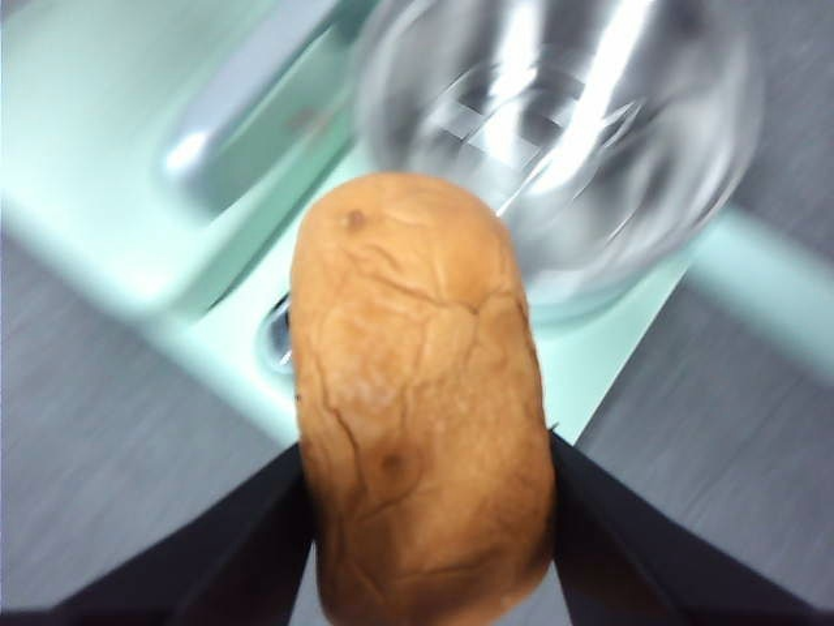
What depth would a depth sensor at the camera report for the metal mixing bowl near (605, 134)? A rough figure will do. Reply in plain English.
28 cm.
